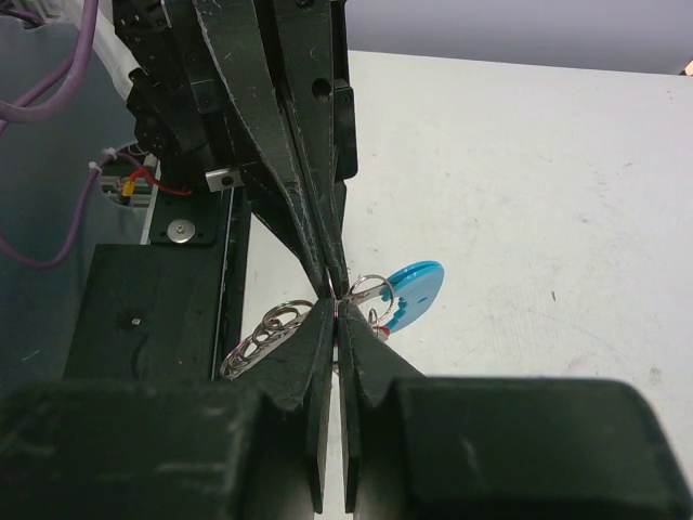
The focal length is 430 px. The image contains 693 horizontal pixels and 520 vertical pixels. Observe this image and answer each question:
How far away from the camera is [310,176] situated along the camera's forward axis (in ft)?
0.548

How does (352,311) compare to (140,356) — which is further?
(140,356)

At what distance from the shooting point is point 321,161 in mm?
169

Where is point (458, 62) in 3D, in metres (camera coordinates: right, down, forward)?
(0.176, -0.301, 0.650)

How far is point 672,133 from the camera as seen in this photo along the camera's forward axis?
0.627m

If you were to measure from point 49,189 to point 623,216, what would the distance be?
27.44 inches

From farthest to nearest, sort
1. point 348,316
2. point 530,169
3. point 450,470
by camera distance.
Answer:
point 530,169, point 348,316, point 450,470

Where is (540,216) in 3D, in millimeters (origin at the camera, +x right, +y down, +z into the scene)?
(247, -53, 532)

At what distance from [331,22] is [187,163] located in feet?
1.003

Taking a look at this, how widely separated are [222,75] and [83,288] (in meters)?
0.363

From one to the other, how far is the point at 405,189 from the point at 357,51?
10.17 inches

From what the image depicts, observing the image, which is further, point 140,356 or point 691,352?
point 691,352

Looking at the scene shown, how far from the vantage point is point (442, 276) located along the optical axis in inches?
8.63

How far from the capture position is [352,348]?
0.099m

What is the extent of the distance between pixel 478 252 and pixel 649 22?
50.5 cm

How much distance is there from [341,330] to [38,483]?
0.097m

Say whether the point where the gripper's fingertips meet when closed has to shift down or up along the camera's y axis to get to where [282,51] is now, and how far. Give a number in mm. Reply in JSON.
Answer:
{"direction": "up", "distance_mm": 98}

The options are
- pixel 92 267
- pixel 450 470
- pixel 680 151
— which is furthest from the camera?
pixel 680 151

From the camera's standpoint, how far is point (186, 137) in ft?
1.277

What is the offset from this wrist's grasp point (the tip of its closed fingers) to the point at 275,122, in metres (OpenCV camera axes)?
(-0.024, -0.071, 0.016)

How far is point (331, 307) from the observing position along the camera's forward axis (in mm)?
145

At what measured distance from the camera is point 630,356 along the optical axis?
0.459 m

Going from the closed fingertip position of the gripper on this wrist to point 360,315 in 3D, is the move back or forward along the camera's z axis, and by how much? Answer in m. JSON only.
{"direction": "back", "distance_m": 0.024}

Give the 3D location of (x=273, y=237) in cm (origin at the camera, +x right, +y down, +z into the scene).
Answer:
(-8.0, -2.3, 48.1)

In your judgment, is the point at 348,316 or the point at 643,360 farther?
the point at 643,360

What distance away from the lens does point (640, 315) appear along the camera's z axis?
48.3 cm

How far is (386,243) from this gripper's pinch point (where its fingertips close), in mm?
349
